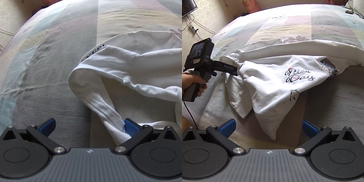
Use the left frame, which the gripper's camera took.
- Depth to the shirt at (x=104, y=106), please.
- 0.138 m
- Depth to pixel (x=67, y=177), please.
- 0.036 m
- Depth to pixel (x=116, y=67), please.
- 0.163 m
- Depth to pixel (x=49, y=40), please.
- 0.328 m
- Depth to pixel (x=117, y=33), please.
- 0.240 m
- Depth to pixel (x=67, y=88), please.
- 0.204 m
